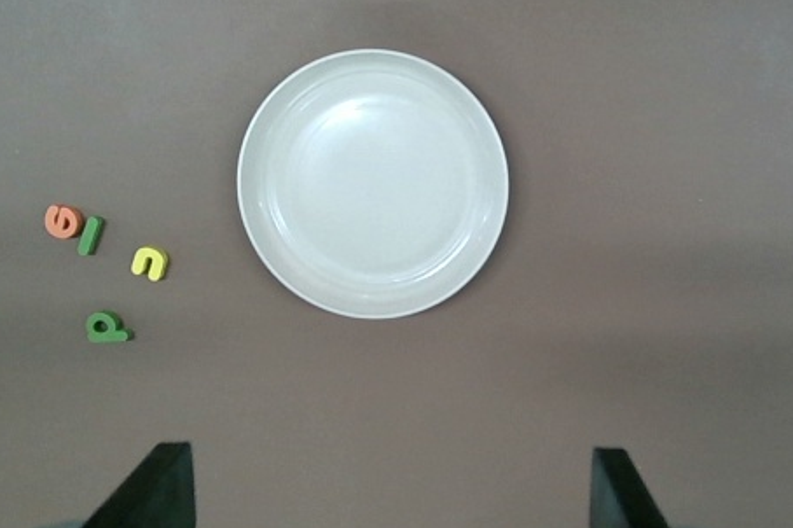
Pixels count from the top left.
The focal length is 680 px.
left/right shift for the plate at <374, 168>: Left: 3.7 cm.
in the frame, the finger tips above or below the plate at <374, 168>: Below.
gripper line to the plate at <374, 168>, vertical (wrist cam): Up: 5.5 cm.
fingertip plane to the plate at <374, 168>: 35.8 cm.
